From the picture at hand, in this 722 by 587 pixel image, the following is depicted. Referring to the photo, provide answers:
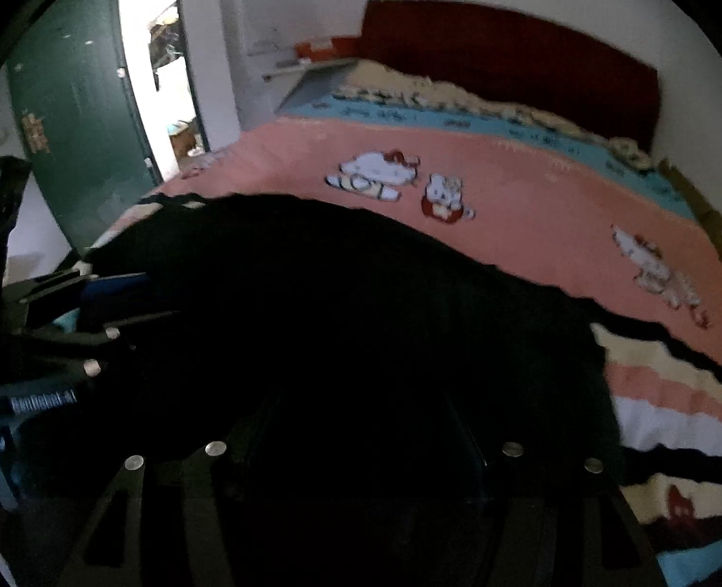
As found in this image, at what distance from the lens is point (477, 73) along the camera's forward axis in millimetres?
964

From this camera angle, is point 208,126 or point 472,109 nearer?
point 472,109

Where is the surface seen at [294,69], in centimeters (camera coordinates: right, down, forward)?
(-28.5, -97.5, 98.3)

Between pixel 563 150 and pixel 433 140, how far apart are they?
45.5 centimetres

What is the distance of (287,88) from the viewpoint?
107.9 centimetres

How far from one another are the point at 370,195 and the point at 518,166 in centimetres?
37.9

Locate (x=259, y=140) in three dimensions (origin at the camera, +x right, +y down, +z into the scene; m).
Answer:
(-0.268, -0.409, 0.677)

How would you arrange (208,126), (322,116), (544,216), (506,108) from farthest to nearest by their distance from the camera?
(208,126) → (506,108) → (322,116) → (544,216)

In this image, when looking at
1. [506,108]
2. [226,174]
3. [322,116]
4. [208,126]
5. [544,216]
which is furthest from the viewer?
[208,126]

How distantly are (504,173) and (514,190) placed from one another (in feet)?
0.227

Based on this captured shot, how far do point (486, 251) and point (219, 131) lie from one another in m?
1.314

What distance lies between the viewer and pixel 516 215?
40.8 centimetres

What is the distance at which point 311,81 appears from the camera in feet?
3.647

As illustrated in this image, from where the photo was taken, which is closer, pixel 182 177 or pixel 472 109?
pixel 182 177

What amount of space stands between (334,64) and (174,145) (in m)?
1.869

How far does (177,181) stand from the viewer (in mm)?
541

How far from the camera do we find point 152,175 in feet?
5.076

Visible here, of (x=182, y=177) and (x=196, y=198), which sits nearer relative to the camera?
(x=196, y=198)

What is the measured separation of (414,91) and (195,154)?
2114 millimetres

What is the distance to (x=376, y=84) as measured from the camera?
106.3cm

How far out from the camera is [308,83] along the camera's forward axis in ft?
3.665

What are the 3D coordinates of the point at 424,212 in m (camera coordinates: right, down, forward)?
(0.093, -0.120, 0.416)

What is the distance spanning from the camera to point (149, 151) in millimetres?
1455
